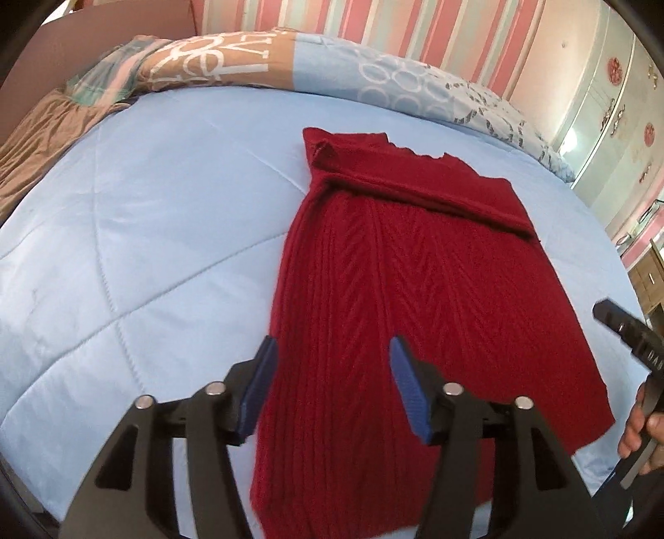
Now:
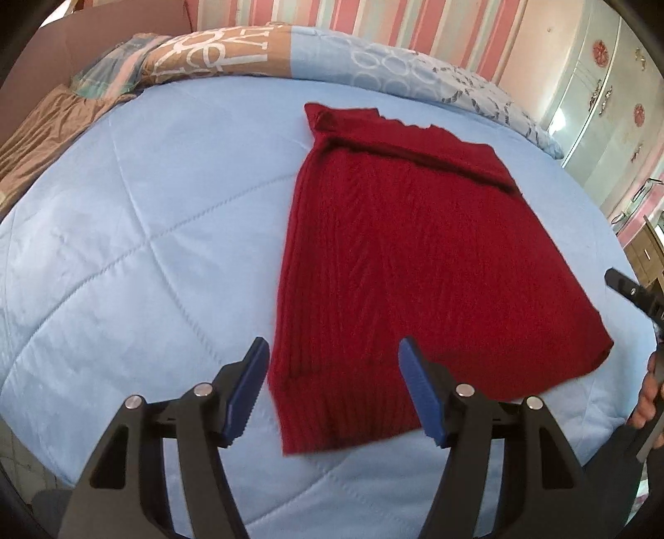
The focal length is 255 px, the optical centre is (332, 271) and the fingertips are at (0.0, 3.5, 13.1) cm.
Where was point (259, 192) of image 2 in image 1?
[244, 256]
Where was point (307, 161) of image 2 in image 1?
[301, 212]
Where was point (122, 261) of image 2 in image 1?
[92, 341]
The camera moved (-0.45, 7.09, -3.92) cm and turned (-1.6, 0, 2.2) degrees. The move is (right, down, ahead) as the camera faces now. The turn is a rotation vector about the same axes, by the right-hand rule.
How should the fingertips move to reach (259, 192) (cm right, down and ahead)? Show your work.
Match in image 1: (244, 256)
Lens distortion: too large to triangulate
Depth by eye ≈ 25.9 cm
Right of the camera ≈ -7.8 cm
Down from the camera ≈ -8.6 cm
From the fingertips = (right, down, depth) - fingertips = (-7.8, -8.6, 25.9) - (0.0, 3.5, 13.1) = (-7.8, -12.1, 12.8) cm
Would the fingertips close on that exact spot? no
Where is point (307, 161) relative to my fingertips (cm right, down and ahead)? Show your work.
Match in image 1: (301, 212)
Lens distortion: too large to triangulate
Depth by eye ≈ 28.8 cm
Right of the camera ≈ -3.0 cm
Down from the camera ≈ -13.3 cm
From the fingertips = (right, down, depth) - fingertips = (-3.0, -13.3, 28.8) - (0.0, 3.5, 13.1) = (-3.0, -16.8, 15.7) cm
Would the fingertips close on that exact spot? no
